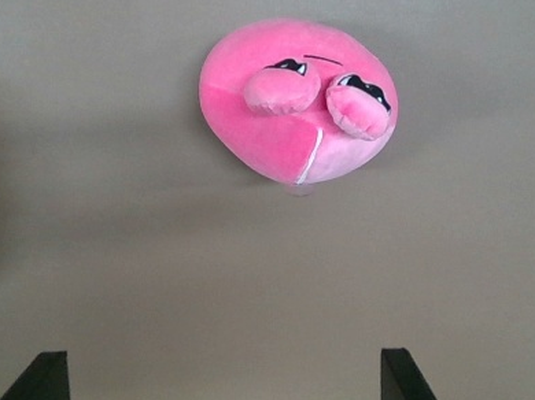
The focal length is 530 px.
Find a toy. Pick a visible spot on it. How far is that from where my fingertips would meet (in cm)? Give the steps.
Where the fingertips would meet: pixel (224, 359), depth ≈ 16.4 cm
Toy: pixel (298, 99), depth ≈ 38.4 cm
Ahead = object depth − fingertip depth = 38.4 − 16.4 = 22.0 cm
Right of the fingertips ≈ 3.9 cm
Down from the fingertips ≈ -10.8 cm
Straight-line distance = √(ahead² + right² + down²) = √(22.0² + 3.9² + (-10.8)²) = 24.8 cm
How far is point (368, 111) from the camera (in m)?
0.397
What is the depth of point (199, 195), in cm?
60.4
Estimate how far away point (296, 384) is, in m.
0.659
